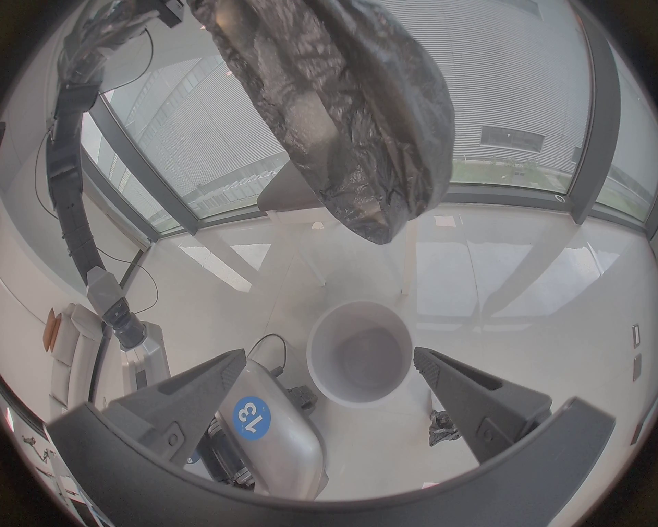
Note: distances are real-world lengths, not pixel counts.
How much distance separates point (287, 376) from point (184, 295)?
1.015 metres

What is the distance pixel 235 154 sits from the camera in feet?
2.960

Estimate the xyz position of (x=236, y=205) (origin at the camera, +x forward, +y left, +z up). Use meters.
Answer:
(1.284, 0.728, 0.475)

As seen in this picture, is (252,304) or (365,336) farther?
(252,304)

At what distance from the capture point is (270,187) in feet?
1.360

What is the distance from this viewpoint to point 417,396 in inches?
16.26

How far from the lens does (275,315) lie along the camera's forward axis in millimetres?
724

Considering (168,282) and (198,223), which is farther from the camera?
(198,223)

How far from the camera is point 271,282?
0.837 metres

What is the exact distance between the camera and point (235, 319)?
2.570ft

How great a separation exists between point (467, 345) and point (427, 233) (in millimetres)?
469

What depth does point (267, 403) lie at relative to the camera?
0.307m

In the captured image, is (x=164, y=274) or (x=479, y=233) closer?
(x=479, y=233)

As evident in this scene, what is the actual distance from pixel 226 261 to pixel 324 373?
1.003 m

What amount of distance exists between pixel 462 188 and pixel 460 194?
0.043 metres

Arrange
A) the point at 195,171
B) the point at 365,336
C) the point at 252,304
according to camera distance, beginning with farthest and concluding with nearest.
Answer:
the point at 195,171, the point at 252,304, the point at 365,336

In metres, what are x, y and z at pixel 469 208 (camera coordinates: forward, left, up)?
(0.689, -0.687, 0.270)

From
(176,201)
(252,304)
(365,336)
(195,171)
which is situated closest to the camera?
(365,336)

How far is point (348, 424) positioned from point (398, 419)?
152mm

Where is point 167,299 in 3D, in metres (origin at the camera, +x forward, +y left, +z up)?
(1.119, 1.311, -0.282)

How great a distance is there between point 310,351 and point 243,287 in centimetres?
66.6

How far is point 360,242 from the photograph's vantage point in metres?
0.798

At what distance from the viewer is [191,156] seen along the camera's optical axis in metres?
0.938
